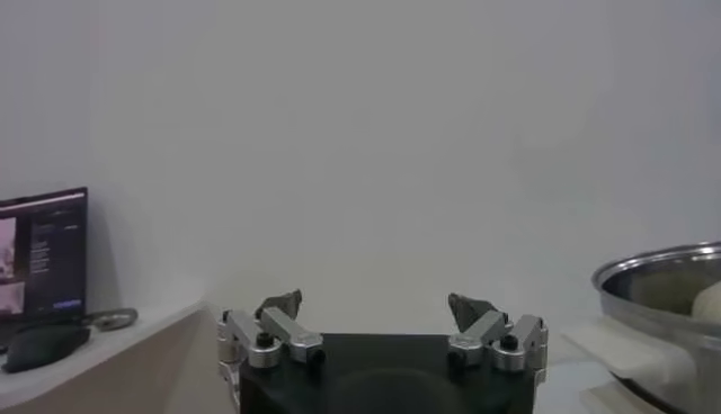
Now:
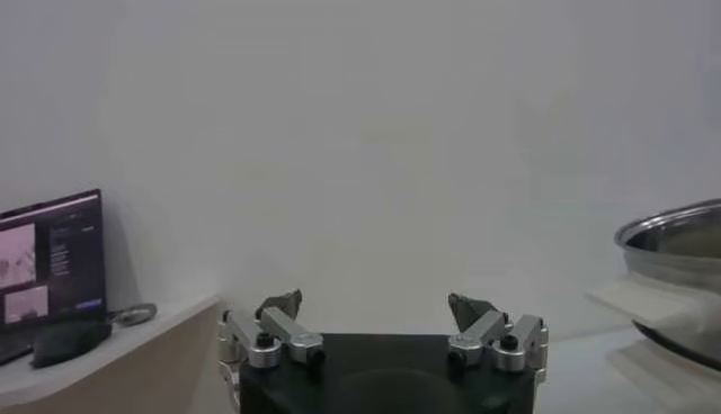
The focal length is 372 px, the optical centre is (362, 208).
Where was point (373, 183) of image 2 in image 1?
[363, 201]
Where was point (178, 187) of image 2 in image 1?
[168, 191]
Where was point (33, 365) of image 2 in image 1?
[6, 368]
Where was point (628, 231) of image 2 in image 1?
[604, 272]
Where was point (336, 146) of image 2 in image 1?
[329, 162]
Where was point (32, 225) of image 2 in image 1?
[13, 219]
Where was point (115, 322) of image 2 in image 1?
[94, 326]
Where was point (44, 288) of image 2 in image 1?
[21, 285]
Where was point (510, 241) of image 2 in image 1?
[494, 266]
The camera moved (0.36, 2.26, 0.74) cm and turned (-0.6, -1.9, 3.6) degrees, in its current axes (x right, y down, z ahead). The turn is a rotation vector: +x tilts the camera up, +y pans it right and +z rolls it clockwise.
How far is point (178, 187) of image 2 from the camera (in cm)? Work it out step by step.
Match in image 1: (168, 191)
Lens distortion: small
Corrected for the turn = (168, 191) rotated by (0.6, 1.9, -3.6) degrees = (183, 199)
Disparity in y = 199 - 187 = 12 px
Pixels from centre = 199 - 208 = -9 px
Depth = (focal length * move down - pixels from centre * move ahead) / disparity = (372 * 2.26 - (-9) * 0.74) / 12 = (840.72 - (-6.66)) / 12 = 847.38 / 12 = 70.6 cm
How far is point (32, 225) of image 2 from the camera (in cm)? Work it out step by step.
Match in image 1: (13, 219)
Lens distortion: small
Corrected for the turn = (13, 219) rotated by (0.6, 1.9, -3.6) degrees = (37, 236)
Disparity in y = 236 - 225 = 11 px
Pixels from centre = 236 - 208 = 28 px
Depth = (focal length * move down - pixels from centre * move ahead) / disparity = (372 * 2.26 - 28 * 0.74) / 11 = (840.72 - 20.72) / 11 = 820 / 11 = 74.5 cm
